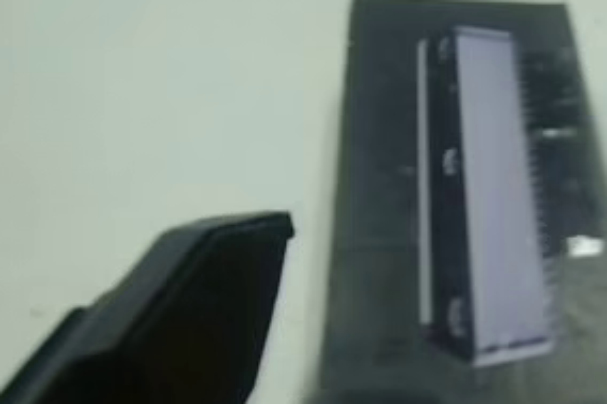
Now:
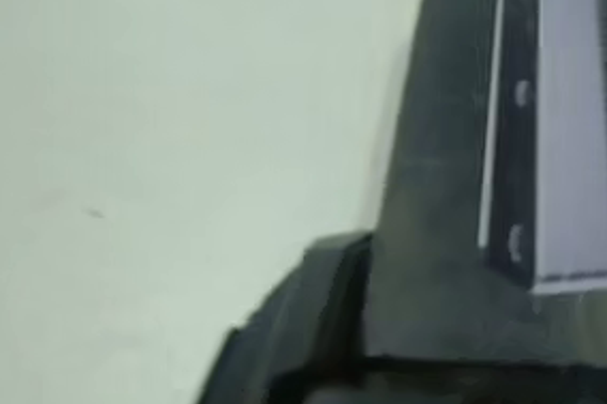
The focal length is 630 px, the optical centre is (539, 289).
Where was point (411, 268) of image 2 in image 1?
[365, 341]
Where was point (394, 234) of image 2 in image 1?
[341, 318]
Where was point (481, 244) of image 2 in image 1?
[424, 320]
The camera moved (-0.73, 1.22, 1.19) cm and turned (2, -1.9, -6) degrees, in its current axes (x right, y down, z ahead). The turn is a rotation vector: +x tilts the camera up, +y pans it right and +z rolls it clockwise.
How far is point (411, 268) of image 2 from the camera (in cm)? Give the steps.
Same point in image 1: (365, 341)
Lens distortion: small
With the camera's turn undone = (365, 341) rotated by (-2, 1.9, 6) degrees = (381, 345)
Disparity in y = 345 − 268 = 77 px
Pixels from centre = 345 − 289 = 56 px
Depth = (focal length × move down − pixels from centre × move ahead) ÷ disparity = (630 × 1.22 − 56 × 1.19) ÷ 77 = (768.6 − 66.64) ÷ 77 = 701.96 ÷ 77 = 9.1 cm
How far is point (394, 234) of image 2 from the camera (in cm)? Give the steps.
Same point in image 1: (341, 318)
Lens distortion: small
With the camera's turn undone = (341, 318) rotated by (-2, 1.9, 6) degrees = (360, 320)
Disparity in y = 320 − 234 = 86 px
Pixels from centre = 320 − 289 = 31 px
Depth = (focal length × move down − pixels from centre × move ahead) ÷ disparity = (630 × 1.22 − 31 × 1.19) ÷ 86 = (768.6 − 36.89) ÷ 86 = 731.71 ÷ 86 = 8.5 cm
